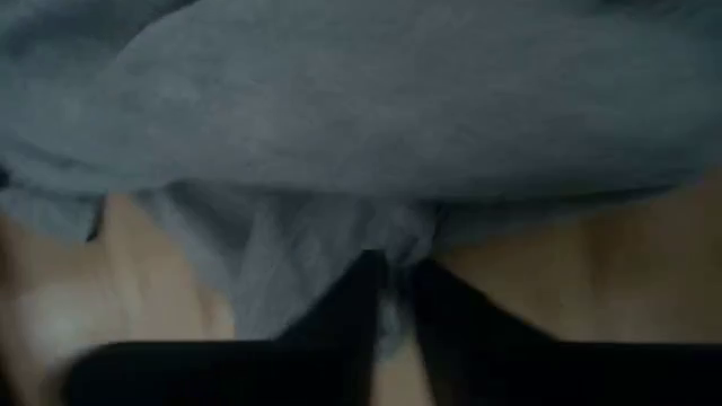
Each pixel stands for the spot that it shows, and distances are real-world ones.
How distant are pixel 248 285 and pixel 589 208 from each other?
12.1cm

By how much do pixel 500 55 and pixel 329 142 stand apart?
0.192ft

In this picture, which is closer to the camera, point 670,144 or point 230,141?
point 670,144

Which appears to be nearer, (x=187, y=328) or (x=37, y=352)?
(x=187, y=328)

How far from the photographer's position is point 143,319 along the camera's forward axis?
0.618ft

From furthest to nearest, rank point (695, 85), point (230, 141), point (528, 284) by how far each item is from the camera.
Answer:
point (230, 141) → point (528, 284) → point (695, 85)

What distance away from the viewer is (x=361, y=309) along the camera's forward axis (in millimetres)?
69

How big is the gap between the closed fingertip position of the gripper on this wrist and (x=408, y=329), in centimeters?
2.5

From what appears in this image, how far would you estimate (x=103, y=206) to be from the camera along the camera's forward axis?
181 mm

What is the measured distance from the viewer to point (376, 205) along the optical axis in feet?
0.40

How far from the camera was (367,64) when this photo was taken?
4.31 inches

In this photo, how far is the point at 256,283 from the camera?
0.474 feet

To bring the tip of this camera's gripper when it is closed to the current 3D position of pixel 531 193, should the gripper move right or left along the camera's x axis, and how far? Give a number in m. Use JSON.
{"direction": "right", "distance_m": 0.036}

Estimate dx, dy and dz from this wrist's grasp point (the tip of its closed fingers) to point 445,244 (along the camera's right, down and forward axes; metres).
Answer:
(0.015, -0.008, 0.002)

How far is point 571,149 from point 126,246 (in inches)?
7.70

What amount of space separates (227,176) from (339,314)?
102 mm

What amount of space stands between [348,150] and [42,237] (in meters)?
0.21

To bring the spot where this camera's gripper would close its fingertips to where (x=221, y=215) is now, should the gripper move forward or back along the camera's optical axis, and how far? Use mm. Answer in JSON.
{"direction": "forward", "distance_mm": 43}

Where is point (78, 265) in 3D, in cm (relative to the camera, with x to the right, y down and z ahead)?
(-16.0, 3.3, 20.2)

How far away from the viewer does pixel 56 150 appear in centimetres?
17.1

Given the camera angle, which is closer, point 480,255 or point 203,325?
point 480,255

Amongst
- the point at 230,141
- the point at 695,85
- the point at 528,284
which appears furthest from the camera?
the point at 230,141

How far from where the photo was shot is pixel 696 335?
0.293 feet

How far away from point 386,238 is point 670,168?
0.250 feet

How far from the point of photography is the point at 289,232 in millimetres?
138

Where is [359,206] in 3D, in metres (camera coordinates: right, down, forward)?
(-0.002, 0.000, 0.126)

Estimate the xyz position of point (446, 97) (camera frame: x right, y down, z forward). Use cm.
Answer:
(2.3, -3.1, 10.4)
